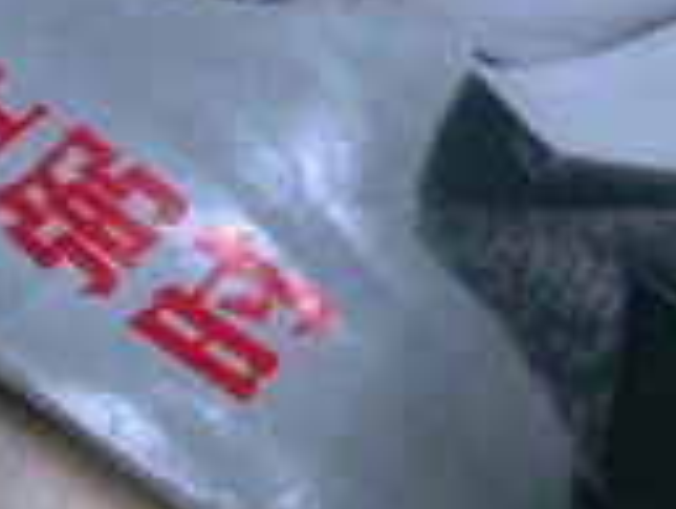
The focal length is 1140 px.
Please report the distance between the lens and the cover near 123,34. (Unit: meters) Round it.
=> About 0.14 m
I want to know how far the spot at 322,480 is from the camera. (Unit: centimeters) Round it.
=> About 11 cm
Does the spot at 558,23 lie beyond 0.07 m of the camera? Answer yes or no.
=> Yes
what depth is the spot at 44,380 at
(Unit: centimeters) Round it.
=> About 11 cm
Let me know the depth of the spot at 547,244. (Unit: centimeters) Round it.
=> About 13 cm
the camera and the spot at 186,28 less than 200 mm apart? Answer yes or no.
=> Yes
